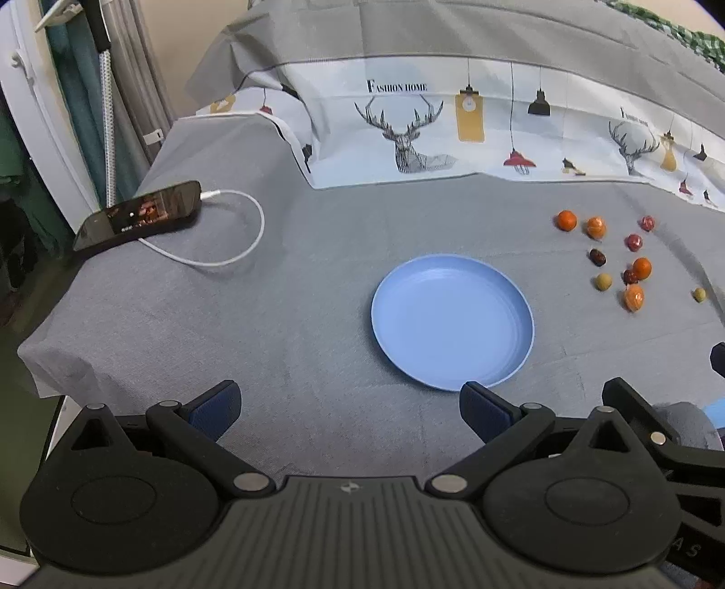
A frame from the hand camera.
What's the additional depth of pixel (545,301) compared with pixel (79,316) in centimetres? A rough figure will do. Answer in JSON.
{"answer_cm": 17}

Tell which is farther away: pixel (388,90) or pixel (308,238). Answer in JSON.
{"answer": "pixel (388,90)"}

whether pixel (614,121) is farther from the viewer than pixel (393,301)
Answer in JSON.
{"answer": true}

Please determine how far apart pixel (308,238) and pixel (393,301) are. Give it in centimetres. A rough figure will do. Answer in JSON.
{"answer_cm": 17}

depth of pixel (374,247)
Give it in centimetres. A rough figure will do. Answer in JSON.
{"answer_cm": 49}

